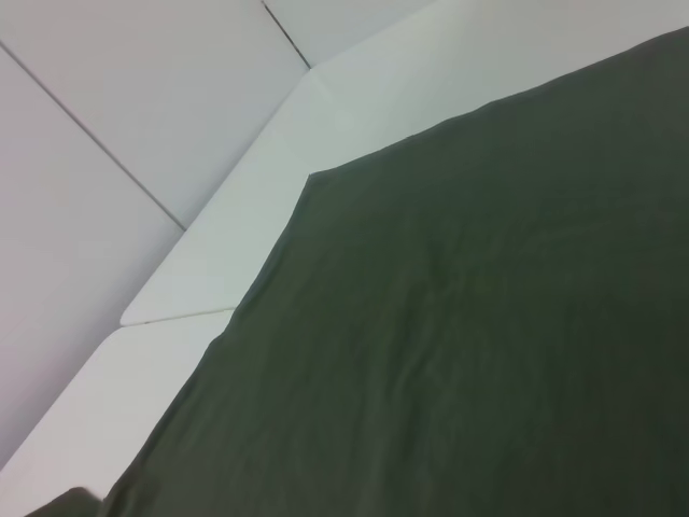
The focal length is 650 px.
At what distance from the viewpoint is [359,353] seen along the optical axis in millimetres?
465

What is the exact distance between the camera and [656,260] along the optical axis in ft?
1.18

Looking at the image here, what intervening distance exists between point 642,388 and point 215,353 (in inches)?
15.37

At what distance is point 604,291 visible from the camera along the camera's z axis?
368 mm

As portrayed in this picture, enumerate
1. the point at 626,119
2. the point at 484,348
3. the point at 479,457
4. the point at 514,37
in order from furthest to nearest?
the point at 514,37, the point at 626,119, the point at 484,348, the point at 479,457

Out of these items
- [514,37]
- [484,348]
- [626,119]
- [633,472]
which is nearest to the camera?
[633,472]

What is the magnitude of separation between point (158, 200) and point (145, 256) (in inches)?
3.23

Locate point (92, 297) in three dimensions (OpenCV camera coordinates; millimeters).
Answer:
(-340, 49, 861)

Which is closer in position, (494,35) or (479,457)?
(479,457)

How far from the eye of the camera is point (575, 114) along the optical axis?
0.52m

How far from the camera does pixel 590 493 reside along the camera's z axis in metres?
0.29

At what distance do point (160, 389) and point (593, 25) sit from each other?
0.53 m

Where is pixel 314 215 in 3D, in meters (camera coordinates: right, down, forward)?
(-0.038, -0.047, 0.685)

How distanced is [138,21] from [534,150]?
0.62 m

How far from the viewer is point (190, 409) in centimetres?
55.7

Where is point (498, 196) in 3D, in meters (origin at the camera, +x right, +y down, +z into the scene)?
(0.113, -0.049, 0.500)

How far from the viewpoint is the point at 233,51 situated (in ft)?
3.27

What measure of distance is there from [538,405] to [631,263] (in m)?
0.10

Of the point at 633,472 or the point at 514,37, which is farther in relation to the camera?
the point at 514,37

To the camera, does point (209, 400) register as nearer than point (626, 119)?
No

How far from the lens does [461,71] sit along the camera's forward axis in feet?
2.35

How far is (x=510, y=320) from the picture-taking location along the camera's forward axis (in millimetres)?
396

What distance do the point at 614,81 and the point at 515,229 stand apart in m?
0.16
